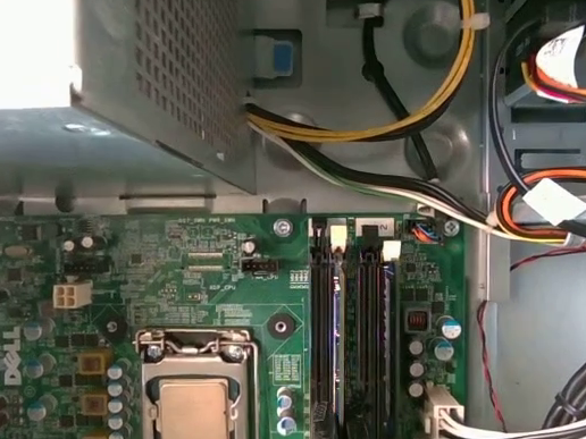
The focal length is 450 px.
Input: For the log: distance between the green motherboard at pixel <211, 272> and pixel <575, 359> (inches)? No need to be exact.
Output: approximately 7 inches
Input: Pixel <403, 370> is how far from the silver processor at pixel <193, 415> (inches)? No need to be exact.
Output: approximately 4 inches
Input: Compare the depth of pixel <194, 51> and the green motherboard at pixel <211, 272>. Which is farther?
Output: the green motherboard at pixel <211, 272>
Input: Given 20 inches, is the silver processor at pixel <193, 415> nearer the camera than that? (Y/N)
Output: Y
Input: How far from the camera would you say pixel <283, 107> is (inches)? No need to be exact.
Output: approximately 8 inches
